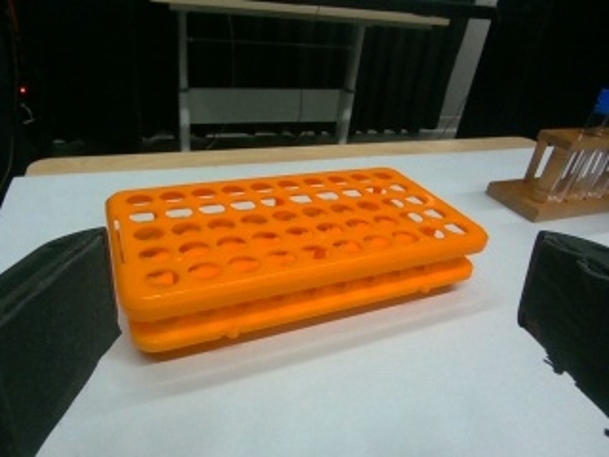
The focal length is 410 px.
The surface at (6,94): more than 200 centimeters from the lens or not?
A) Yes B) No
B
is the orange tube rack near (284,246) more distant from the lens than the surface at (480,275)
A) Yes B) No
B
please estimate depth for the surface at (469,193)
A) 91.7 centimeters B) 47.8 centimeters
B
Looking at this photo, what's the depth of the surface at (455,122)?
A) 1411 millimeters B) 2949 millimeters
B
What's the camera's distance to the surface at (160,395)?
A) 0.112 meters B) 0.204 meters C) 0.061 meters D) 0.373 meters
B
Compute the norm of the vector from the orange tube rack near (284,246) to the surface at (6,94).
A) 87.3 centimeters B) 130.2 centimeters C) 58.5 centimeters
B
